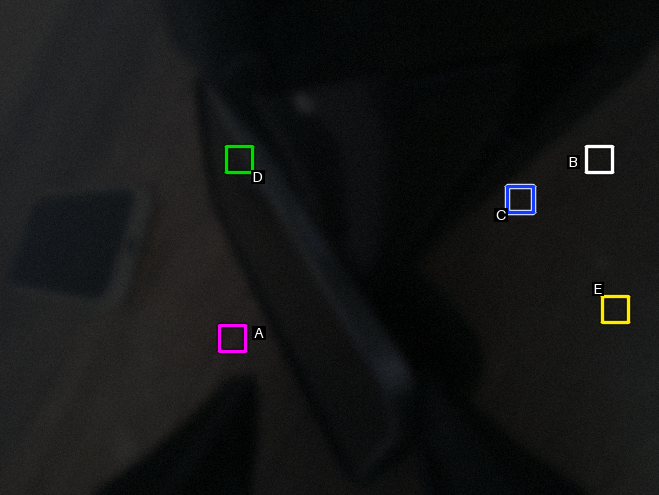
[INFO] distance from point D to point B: 5 in
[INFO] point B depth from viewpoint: 5 in
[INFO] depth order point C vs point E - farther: Point C
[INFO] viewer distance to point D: 5 in
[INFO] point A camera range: 7 in
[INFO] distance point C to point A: 5 in
